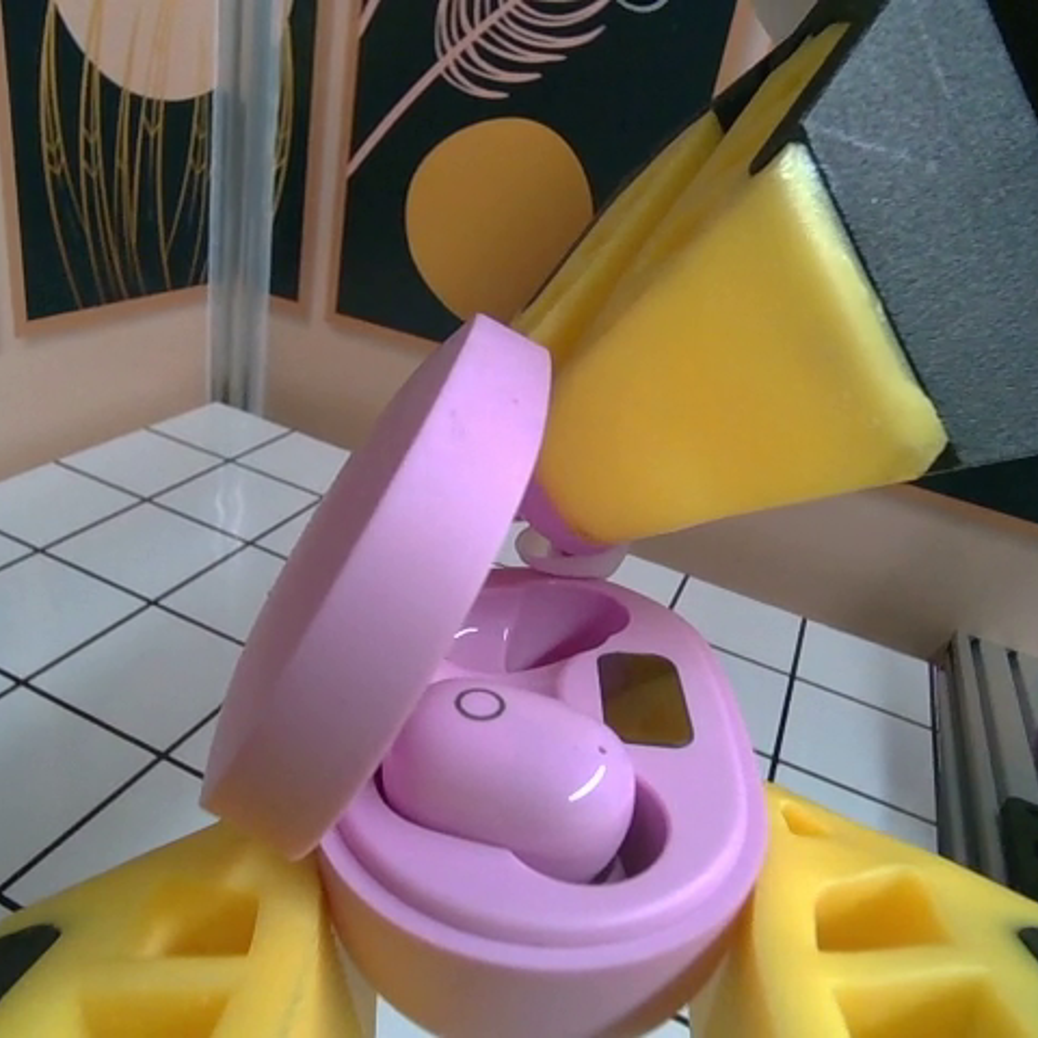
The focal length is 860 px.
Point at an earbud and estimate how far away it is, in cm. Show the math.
Location: (509, 768)
Opposite edges: (487, 841), (544, 696)
Size in pixels = √((544 - 487)² + (841 - 696)²) = 156 px
Actual size ≈ 1.3 cm
Distance = focal length · actual size / size in pixels = 860 · 1.3 / 156 = 7.2 cm
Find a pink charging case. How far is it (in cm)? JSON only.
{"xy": [386, 606], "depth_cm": 5.7}
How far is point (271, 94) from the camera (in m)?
0.763
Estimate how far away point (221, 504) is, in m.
0.684
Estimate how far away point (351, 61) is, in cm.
73.6
